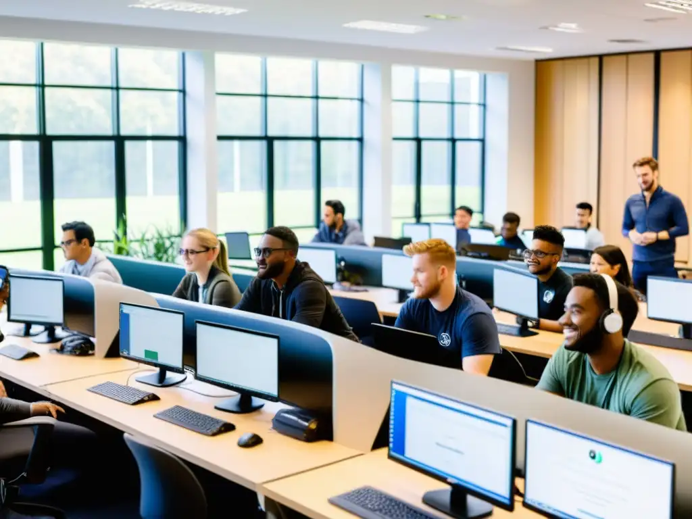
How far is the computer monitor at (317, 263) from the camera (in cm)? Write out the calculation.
Endpoints: (297, 256), (335, 256)
Actual size ≈ 31.2 cm
Apparent size = 335 - 297 = 38 px
Focal length ≈ 900 px
Distance = focal length × actual size / apparent size = 900 × 31.2 / 38 = 738.9 cm
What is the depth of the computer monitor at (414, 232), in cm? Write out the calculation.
Endpoints: (402, 232), (430, 232)
Actual size ≈ 29.9 cm
Apparent size = 430 - 402 = 28 px
Distance = focal length × actual size / apparent size = 900 × 29.9 / 28 = 961.1 cm
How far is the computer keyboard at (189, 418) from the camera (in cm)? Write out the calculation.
Endpoints: (154, 415), (235, 428)
Actual size ≈ 32.0 cm
Apparent size = √((235 - 154)² + (428 - 415)²) = 82 px
Distance = focal length × actual size / apparent size = 900 × 32.0 / 82 = 351.2 cm
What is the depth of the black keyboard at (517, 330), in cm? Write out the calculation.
Endpoints: (497, 328), (538, 333)
Actual size ≈ 24.4 cm
Apparent size = √((538 - 497)² + (333 - 328)²) = 41 px
Distance = focal length × actual size / apparent size = 900 × 24.4 / 41 = 535.6 cm
